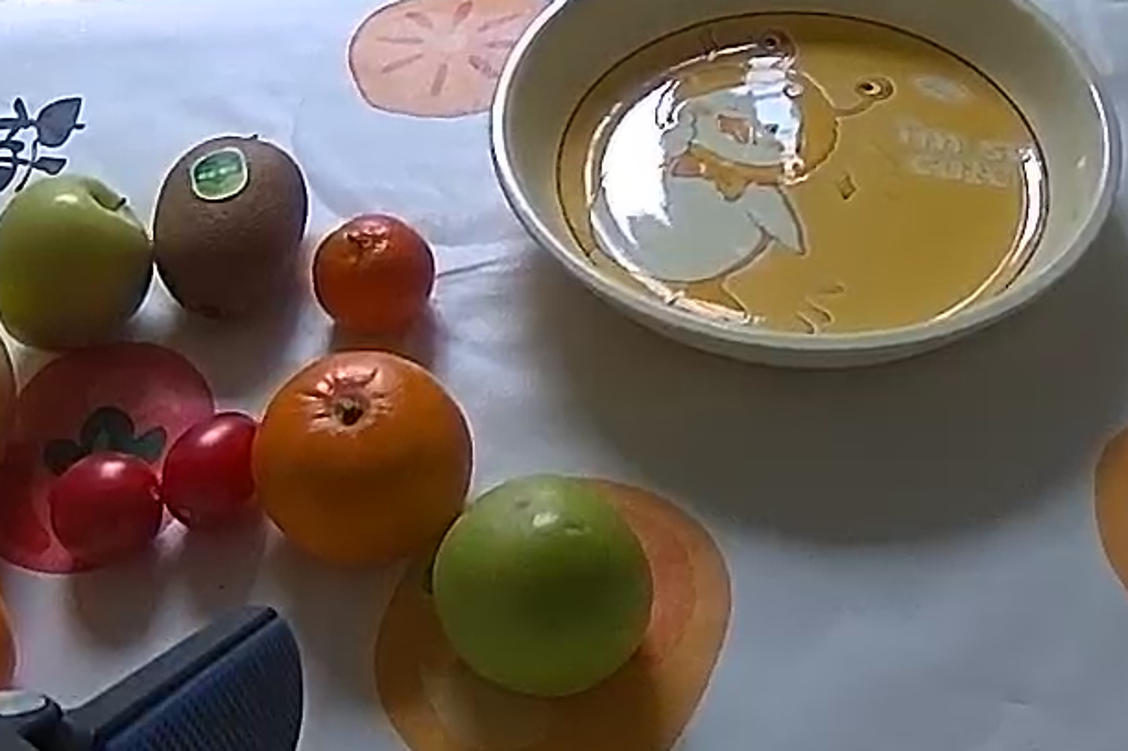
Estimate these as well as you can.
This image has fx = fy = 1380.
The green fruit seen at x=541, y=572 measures 5.2cm across.
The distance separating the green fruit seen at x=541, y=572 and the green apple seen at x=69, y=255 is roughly 18.2cm.
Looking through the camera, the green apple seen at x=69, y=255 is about 37.9cm away.
